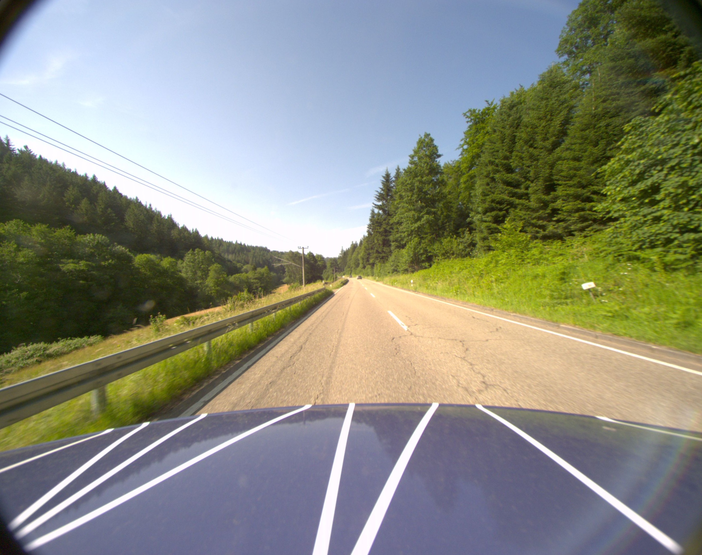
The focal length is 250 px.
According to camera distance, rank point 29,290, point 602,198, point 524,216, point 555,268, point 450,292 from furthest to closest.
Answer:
point 29,290, point 524,216, point 602,198, point 450,292, point 555,268

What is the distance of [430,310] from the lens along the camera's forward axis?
11797mm

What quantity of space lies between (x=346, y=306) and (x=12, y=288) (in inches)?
2386

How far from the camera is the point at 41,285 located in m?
42.4

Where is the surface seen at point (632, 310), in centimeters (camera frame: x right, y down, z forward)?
(697, 75, 614)

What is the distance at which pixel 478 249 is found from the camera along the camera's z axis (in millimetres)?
33533

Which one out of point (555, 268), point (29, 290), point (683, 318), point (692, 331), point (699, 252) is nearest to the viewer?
point (692, 331)

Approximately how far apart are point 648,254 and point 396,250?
57764 mm

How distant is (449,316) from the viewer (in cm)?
984

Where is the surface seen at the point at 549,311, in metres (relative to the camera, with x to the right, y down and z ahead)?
(6.16, 0.98, 7.68)

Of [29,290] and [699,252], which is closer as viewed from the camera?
[699,252]

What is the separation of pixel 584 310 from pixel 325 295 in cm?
1562

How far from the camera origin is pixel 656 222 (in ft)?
24.0

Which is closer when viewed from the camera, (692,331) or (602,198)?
(692,331)

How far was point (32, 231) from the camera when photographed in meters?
52.2

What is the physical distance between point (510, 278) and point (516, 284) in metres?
1.22

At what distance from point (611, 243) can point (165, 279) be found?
81.9 m

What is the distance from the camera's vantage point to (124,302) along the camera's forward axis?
55383mm

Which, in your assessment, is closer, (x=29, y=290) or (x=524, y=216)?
(x=524, y=216)

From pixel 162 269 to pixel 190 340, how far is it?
3042 inches

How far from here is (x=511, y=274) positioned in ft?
44.2

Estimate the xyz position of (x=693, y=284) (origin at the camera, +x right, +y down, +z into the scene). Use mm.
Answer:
(7951, 102, 5745)

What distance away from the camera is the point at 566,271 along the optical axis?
9.18 m
